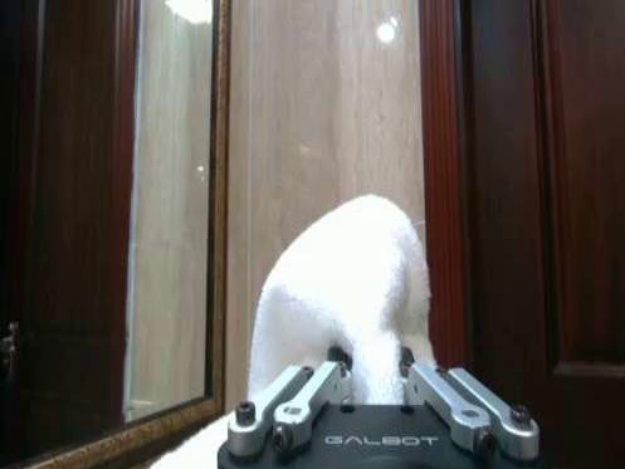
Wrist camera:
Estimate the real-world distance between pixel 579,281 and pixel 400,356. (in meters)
0.649m.
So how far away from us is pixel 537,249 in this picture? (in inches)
28.3in.
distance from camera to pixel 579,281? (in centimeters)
68.6cm.
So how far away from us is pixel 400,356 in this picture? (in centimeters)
20.0cm.
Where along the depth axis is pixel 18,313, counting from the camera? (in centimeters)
136.5cm.
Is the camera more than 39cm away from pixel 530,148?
Yes.
